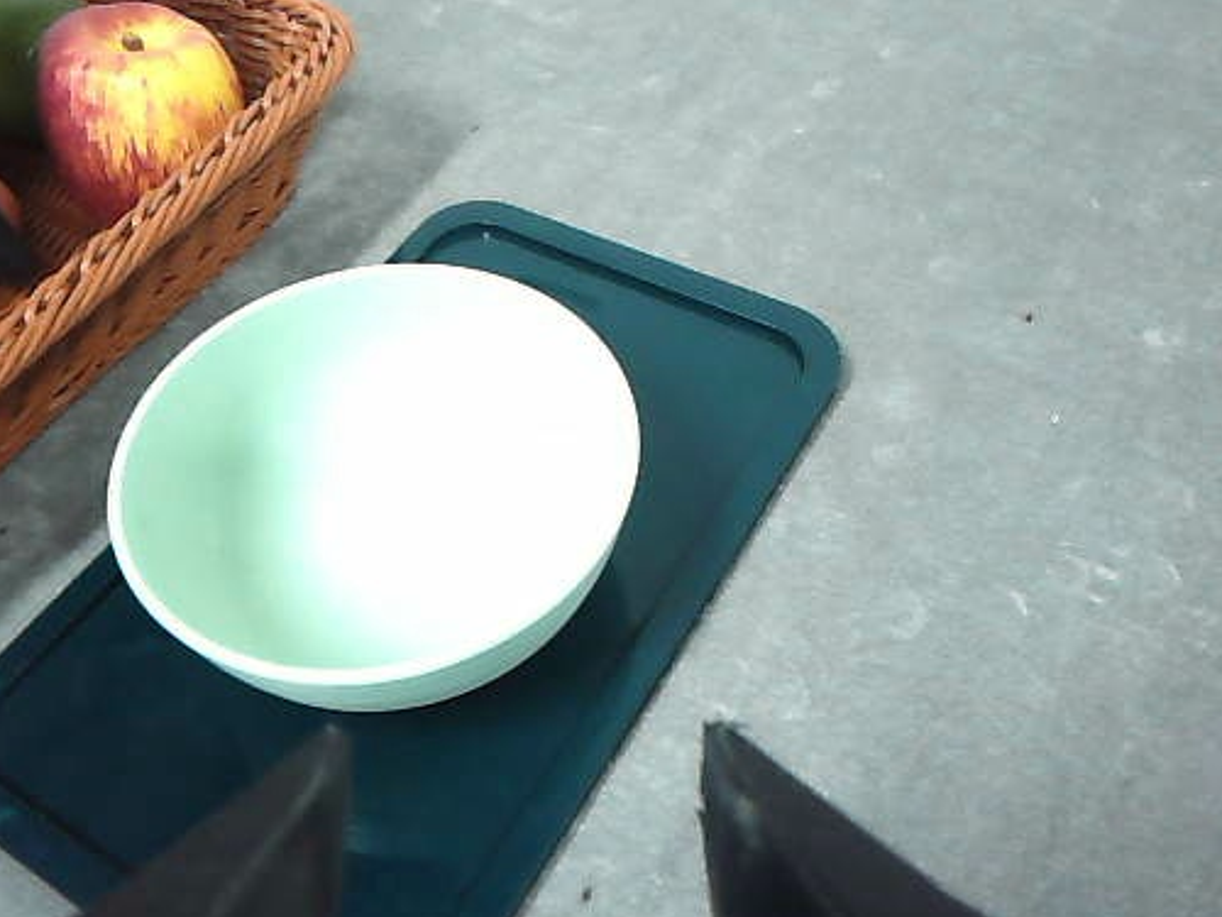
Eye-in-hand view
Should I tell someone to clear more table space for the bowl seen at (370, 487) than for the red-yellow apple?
yes
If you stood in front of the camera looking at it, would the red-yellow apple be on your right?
yes
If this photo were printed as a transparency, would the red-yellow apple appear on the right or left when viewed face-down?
right
